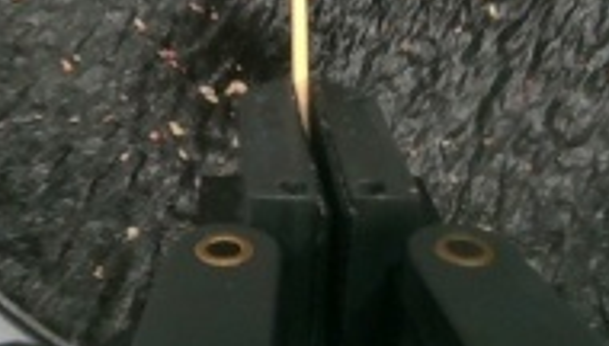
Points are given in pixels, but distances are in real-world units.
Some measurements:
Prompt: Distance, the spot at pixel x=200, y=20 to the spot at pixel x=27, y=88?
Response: 1.5 inches

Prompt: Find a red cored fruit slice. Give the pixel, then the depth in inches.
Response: I can't see the red cored fruit slice here.

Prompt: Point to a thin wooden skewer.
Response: x=296, y=36

